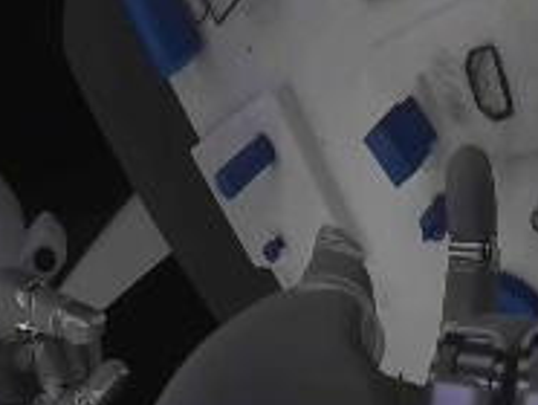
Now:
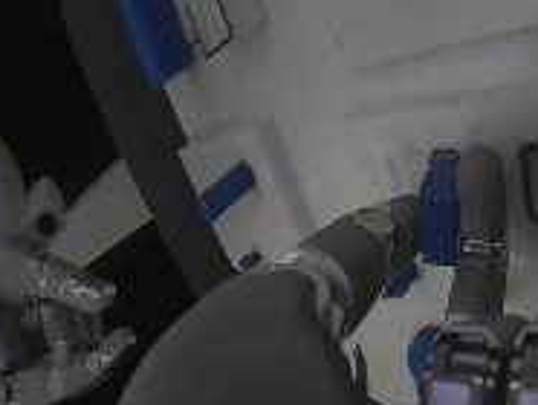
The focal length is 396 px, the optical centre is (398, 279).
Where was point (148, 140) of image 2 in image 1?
[157, 146]
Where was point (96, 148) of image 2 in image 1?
[108, 187]
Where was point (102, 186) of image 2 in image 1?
[118, 227]
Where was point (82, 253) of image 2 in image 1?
[101, 296]
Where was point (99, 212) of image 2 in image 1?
[115, 254]
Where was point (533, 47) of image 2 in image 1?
out of view
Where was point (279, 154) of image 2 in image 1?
[298, 118]
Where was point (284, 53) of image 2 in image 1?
[300, 1]
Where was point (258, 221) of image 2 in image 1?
[280, 201]
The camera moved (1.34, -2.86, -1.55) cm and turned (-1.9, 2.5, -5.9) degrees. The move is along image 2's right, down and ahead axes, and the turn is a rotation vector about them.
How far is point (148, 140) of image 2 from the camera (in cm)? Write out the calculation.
Same point in image 1: (157, 146)
Lens distortion: too large to triangulate
Estimated depth ~ 42.7 cm
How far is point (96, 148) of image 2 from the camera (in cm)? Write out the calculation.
Same point in image 1: (108, 187)
Lens distortion: too large to triangulate
Estimated depth ~ 114.6 cm
